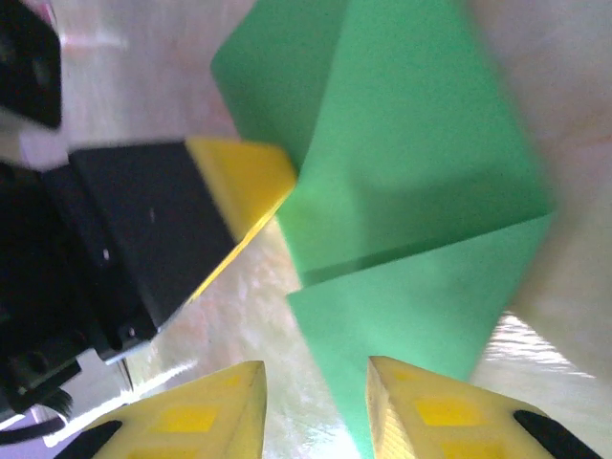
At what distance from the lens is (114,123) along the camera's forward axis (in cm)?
25.9

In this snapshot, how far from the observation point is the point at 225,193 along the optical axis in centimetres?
11.4

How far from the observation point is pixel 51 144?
16.00 inches

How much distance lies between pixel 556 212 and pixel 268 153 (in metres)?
0.089

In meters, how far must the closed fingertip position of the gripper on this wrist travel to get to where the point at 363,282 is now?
0.047

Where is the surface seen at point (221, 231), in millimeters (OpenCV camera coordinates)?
(-26, 1, 113)

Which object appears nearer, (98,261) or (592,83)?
(592,83)

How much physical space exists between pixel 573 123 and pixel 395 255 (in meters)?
0.059

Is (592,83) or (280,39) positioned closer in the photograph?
(592,83)

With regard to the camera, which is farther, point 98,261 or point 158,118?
point 158,118

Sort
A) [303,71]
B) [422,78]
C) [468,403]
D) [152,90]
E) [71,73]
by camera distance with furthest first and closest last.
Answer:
[71,73] → [152,90] → [303,71] → [422,78] → [468,403]

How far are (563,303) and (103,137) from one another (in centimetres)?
30.4

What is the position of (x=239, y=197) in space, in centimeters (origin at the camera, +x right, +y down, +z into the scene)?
(-2.2, -1.0, 11.6)

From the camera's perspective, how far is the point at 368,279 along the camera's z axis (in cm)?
13.1

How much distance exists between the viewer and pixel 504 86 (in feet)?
0.280

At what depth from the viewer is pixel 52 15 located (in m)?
0.284

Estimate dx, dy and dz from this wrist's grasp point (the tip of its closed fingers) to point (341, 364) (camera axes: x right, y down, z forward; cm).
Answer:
(1.2, 1.9, 6.1)

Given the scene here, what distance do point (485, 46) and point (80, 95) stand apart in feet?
1.019

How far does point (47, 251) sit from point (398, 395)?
106 mm

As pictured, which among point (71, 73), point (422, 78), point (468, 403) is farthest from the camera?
point (71, 73)

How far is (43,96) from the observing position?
5.51 inches

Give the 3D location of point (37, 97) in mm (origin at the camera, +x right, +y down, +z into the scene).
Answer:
(-100, -49, 136)

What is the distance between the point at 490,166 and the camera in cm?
9.3

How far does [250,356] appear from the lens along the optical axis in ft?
0.690

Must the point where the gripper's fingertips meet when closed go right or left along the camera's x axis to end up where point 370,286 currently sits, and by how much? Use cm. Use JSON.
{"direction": "right", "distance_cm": 2.0}

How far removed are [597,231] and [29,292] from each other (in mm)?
141

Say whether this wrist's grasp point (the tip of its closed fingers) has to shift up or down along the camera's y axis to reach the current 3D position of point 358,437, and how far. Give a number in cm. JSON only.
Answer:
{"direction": "down", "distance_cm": 5.3}
